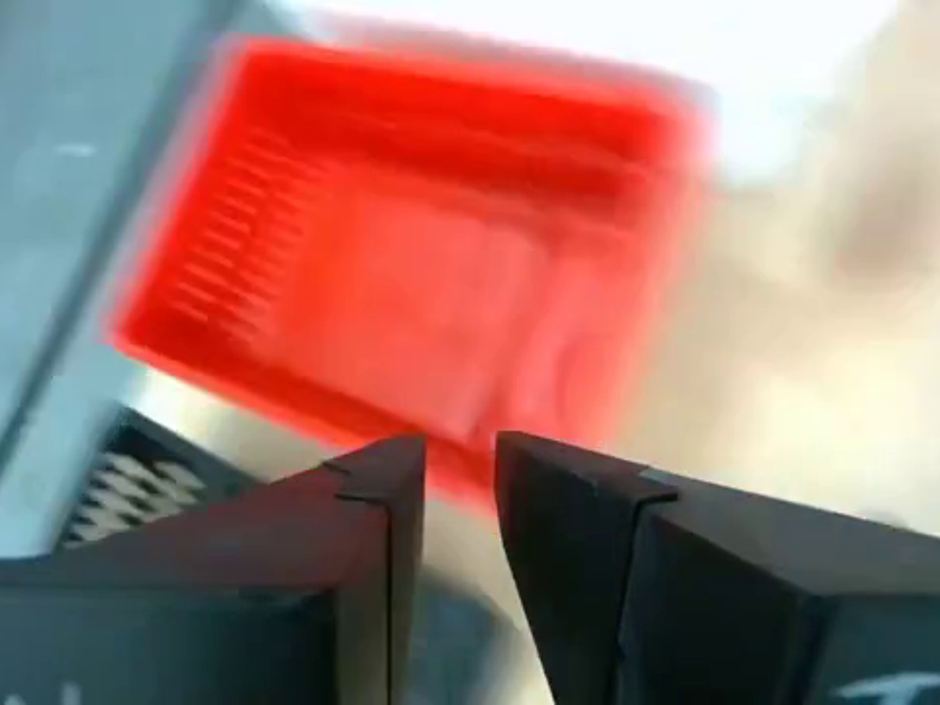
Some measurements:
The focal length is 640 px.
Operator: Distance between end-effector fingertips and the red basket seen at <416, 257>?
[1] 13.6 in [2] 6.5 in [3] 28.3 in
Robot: [1]
